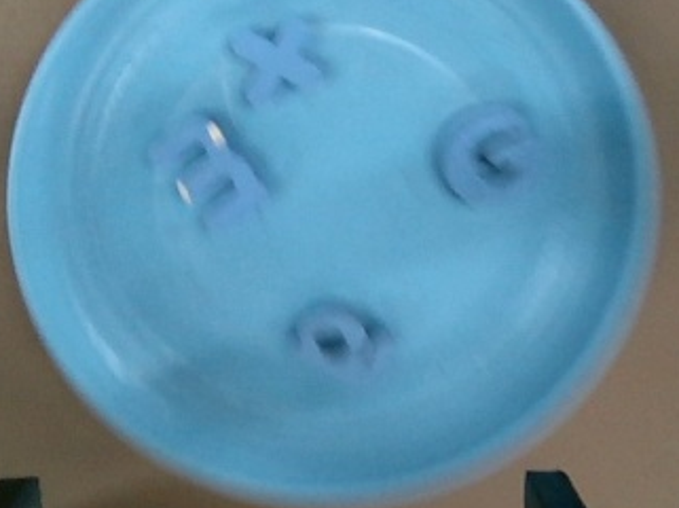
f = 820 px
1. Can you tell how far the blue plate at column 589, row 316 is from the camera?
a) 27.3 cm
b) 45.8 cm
a
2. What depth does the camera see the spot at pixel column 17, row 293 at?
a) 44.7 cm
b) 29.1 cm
b
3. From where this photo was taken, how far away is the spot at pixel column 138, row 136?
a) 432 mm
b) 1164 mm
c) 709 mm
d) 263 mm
d
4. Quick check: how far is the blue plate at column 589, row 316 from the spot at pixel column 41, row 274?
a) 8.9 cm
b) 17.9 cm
b
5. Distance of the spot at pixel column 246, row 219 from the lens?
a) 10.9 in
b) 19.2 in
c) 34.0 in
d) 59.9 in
a
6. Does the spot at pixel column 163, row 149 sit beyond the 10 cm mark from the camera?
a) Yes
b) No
a
